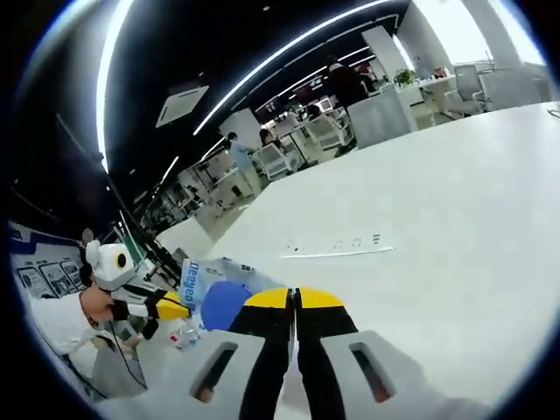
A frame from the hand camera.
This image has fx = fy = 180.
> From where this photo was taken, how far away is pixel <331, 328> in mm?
62 millimetres
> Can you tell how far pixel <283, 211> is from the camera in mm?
687 millimetres
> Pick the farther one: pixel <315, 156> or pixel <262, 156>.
pixel <315, 156>
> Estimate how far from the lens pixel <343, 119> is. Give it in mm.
2584 millimetres
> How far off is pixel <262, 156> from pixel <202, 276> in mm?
3024 millimetres
